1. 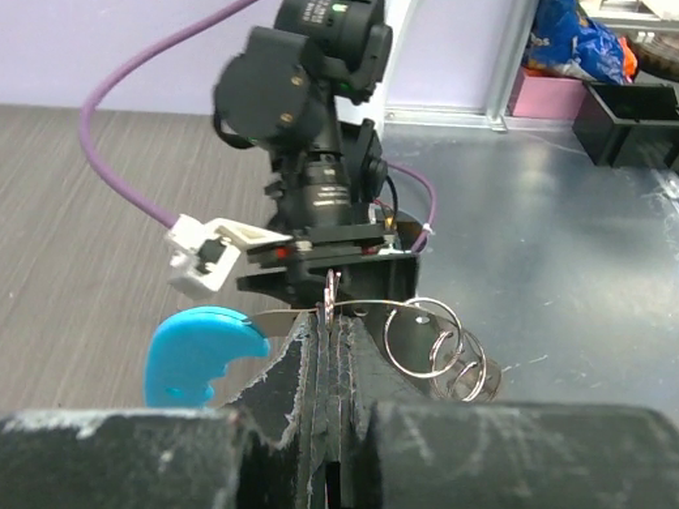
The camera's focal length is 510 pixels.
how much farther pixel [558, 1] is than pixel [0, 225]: 3.6 inches
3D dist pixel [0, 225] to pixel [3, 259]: 2.4 inches
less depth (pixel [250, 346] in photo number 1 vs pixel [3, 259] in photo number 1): pixel [250, 346] in photo number 1
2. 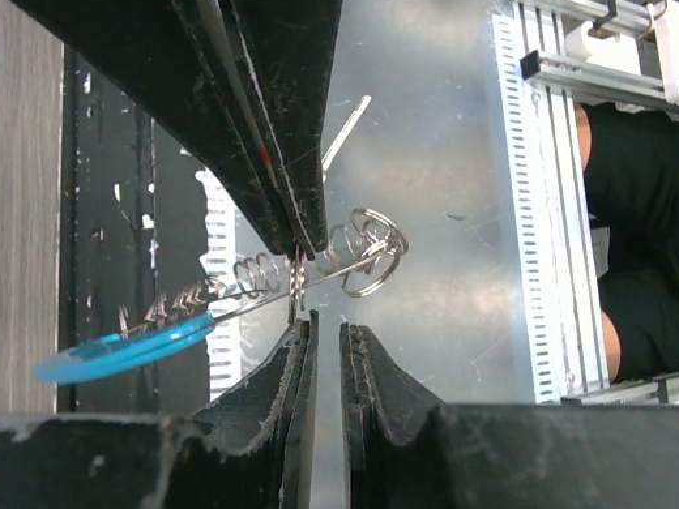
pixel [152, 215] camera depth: 16.9 inches
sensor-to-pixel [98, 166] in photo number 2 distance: 16.5 inches
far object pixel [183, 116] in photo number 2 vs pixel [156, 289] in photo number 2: pixel [156, 289] in photo number 2
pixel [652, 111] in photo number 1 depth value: 30.8 inches
